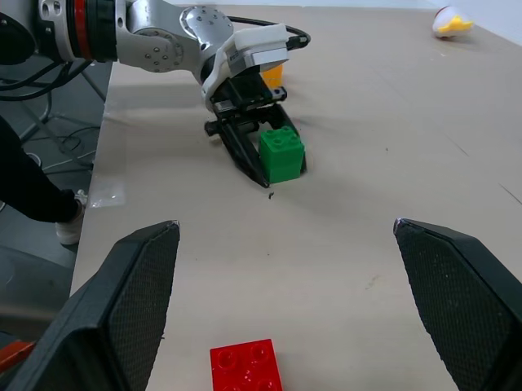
What's the actual width across the green cube at (281, 154)? A rough figure will do.
=> ~42 millimeters
So how far away from us is the red cube at (247, 368) in this picture? A rough figure will do.
=> ~154 millimeters
